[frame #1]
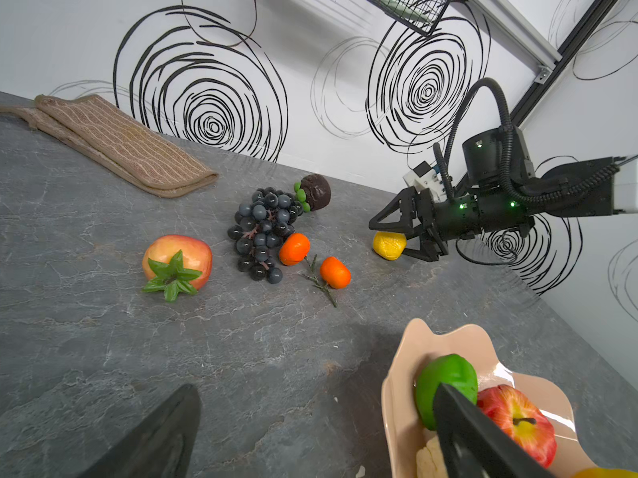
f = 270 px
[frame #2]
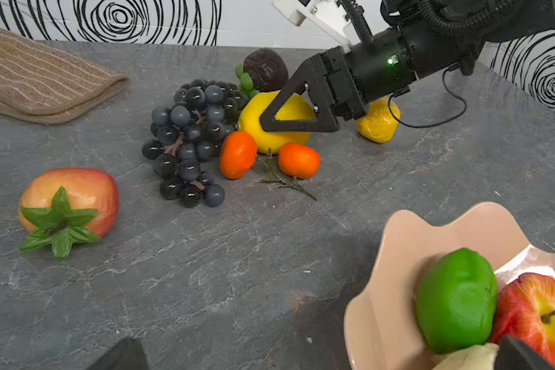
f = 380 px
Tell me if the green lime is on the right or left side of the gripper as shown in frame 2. Right
